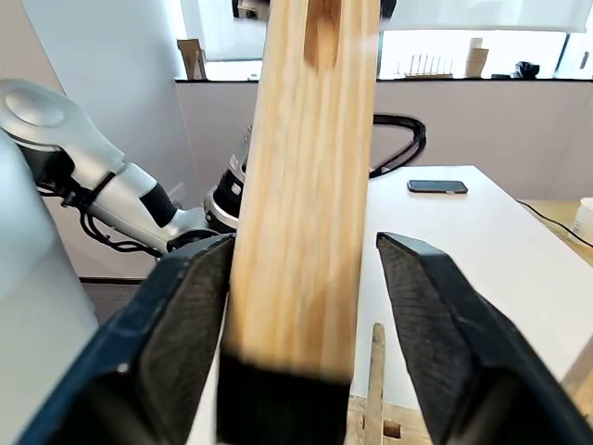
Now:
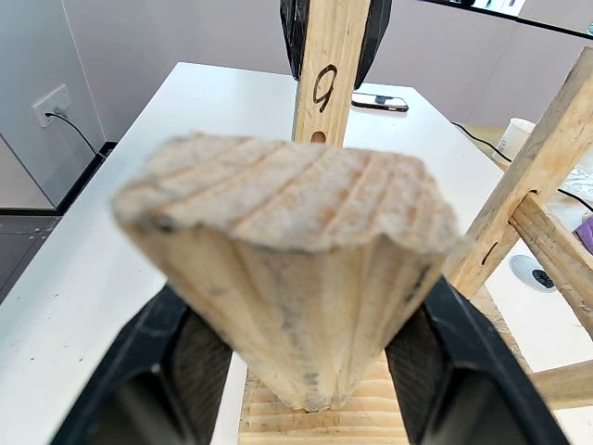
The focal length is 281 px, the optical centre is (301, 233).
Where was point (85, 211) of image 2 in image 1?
hidden
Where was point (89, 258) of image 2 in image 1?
hidden
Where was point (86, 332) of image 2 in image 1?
hidden
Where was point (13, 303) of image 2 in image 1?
hidden
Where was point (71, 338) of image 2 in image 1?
hidden
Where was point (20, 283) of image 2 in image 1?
hidden
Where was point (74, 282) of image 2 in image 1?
hidden
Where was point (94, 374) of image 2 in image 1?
on the gripper
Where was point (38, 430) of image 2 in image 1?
out of view
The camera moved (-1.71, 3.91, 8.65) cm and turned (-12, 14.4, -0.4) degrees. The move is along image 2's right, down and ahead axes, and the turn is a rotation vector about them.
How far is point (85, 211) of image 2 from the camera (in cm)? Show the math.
Same point in image 1: hidden, so can't triangulate
Depth by eye ~ 32.8 cm
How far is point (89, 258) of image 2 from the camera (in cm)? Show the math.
Same point in image 1: hidden, so can't triangulate
Depth by eye ~ 28.1 cm
